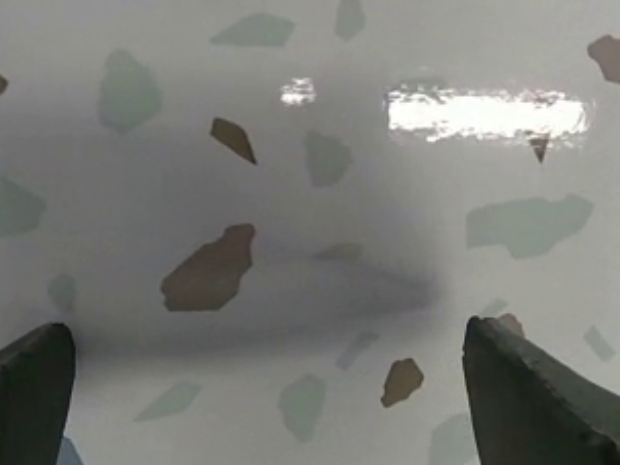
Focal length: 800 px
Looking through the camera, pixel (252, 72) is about 13.5 cm away.
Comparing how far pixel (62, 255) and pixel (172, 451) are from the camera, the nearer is pixel (62, 255).
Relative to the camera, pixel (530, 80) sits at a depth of 14.4 cm.
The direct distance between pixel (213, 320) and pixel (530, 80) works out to 7.5 cm.
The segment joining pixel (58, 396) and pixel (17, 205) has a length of 3.4 cm.
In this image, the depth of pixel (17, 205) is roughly 13.9 cm.
